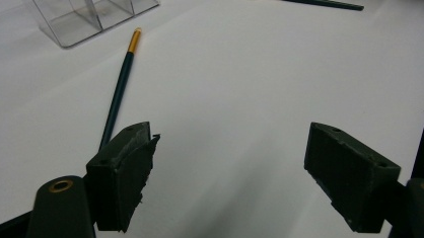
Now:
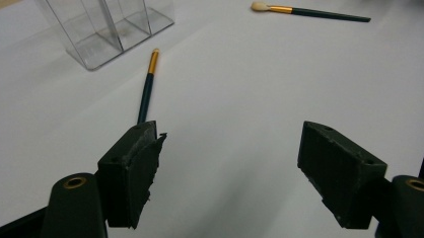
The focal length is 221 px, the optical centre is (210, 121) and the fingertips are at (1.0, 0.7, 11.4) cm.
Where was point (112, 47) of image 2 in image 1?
[90, 25]
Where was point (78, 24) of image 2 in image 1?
[54, 2]
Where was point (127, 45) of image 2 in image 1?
[107, 24]
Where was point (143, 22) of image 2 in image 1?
[126, 3]
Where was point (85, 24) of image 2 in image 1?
[62, 2]
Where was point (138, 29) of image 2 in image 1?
[120, 9]
